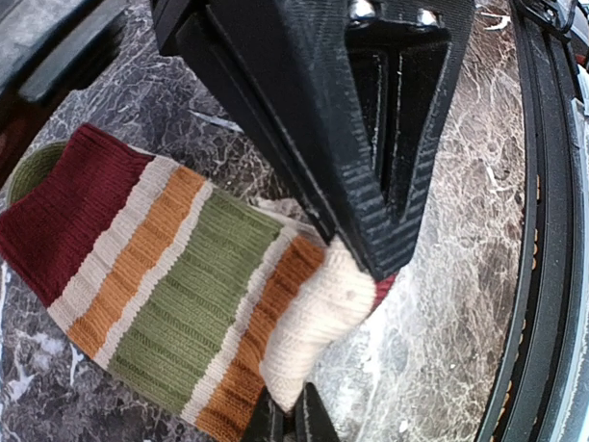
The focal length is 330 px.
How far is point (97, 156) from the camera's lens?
124mm

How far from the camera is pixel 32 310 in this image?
0.11 meters

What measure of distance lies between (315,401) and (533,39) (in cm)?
32.6

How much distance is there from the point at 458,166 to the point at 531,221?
5.5cm

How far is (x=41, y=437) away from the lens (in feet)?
0.30

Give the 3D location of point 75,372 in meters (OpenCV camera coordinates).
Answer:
(-0.090, 0.063, 0.106)

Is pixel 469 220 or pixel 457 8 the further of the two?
pixel 469 220

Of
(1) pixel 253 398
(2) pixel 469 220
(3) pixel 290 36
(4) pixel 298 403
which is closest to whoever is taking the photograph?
(3) pixel 290 36

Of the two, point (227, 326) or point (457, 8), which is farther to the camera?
point (227, 326)

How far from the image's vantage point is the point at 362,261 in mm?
80

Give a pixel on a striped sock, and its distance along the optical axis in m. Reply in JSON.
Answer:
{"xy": [165, 278], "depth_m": 0.114}

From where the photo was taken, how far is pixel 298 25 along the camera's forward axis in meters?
0.04

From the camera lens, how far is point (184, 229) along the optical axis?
0.12 meters

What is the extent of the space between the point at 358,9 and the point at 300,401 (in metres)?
0.09

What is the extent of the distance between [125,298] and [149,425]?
5.2cm

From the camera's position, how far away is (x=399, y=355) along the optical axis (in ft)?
0.41

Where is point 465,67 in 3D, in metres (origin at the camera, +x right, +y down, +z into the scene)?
(0.112, -0.099, 0.180)

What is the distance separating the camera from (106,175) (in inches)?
4.84
